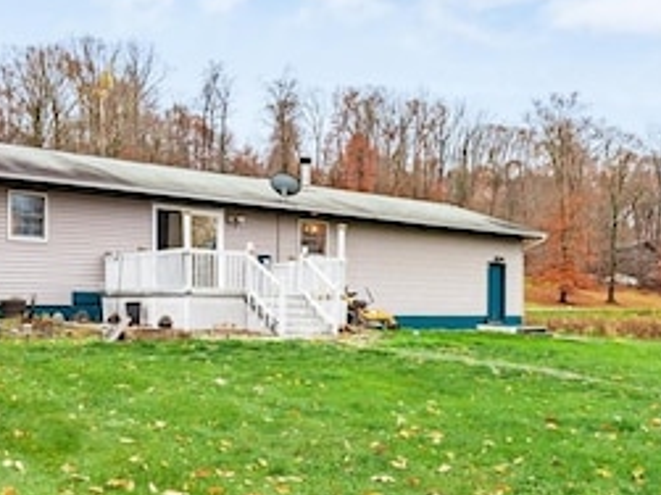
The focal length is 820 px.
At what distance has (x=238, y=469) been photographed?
5.39 meters

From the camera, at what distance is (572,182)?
4915 centimetres

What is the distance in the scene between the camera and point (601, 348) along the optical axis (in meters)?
16.3

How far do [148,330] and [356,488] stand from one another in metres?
8.79

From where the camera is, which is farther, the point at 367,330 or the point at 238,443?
the point at 367,330

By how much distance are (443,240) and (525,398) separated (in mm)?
13635

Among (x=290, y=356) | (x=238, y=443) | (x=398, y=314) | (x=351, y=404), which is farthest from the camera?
(x=398, y=314)

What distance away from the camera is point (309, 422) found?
6847mm

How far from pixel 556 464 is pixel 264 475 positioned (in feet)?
6.87

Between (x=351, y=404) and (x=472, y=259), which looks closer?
(x=351, y=404)

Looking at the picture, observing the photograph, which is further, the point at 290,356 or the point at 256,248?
the point at 256,248

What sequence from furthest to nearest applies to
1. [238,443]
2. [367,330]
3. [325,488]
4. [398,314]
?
[398,314]
[367,330]
[238,443]
[325,488]

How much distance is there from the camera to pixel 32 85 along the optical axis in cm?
3822

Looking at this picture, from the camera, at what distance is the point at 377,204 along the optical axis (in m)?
22.6

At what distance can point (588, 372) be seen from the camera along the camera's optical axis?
11.5 metres

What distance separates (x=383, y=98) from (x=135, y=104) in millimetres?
14402

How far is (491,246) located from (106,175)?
11305 millimetres

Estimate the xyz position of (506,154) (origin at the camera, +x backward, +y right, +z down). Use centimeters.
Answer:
(-4994, 1099, -580)

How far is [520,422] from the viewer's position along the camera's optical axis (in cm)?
718

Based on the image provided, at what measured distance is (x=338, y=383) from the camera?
29.4 feet

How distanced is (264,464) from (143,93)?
124 ft

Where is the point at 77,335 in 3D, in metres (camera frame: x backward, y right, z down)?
(-13.16, -3.92, 1.37)

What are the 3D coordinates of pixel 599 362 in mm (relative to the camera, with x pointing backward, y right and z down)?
(-13276, 4446, 1883)
